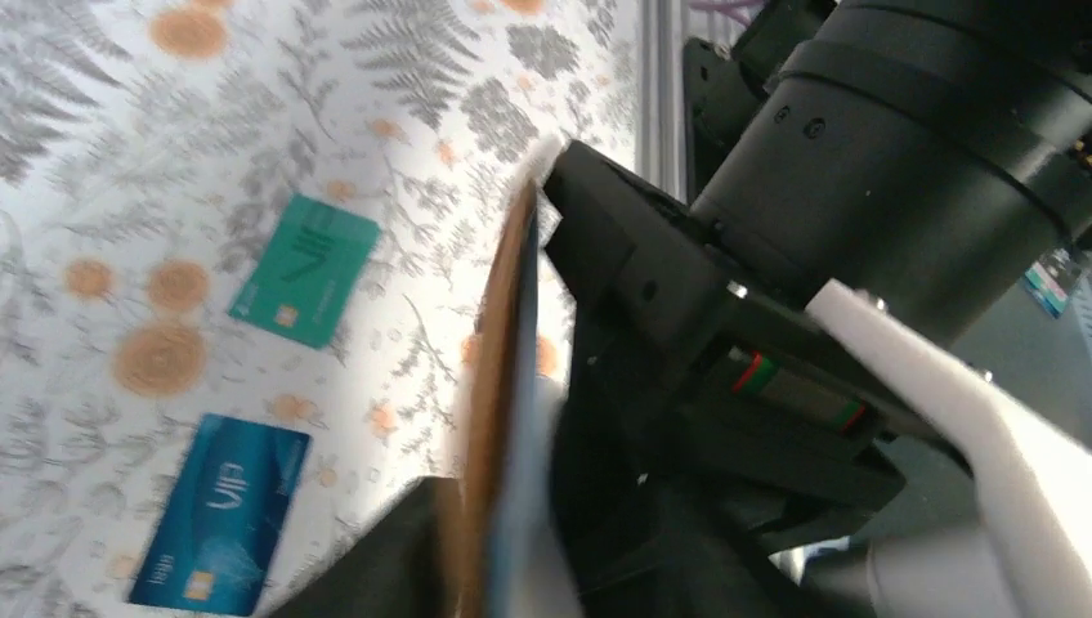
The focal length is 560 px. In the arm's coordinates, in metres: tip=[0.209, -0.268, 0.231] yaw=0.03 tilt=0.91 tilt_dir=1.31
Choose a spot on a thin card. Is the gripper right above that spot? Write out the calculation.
Thin card: pixel (202, 572)
Going straight down, the gripper lands at: (416, 541)
Error right in the picture ≈ -0.095 m
Error up in the picture ≈ -0.013 m
Picture right, in the arm's axes = (cos(yaw), sin(yaw)) = (cos(0.03), sin(0.03)) = (1.000, 0.030)
Picture up, in the arm's axes = (-sin(yaw), cos(yaw)) = (-0.030, 1.000)
Move = error right × picture right + error up × picture up = -0.095 × (1.000, 0.030) + (-0.013) × (-0.030, 1.000) = (-0.095, -0.016) m
New position = tip + move = (0.209, -0.268) + (-0.095, -0.016) = (0.114, -0.284) m
Distance to move = √((-0.095)² + (-0.016)²) = 0.096 m
Lined up (within 0.02 m)? 0.096 ≥ 0.02, so no
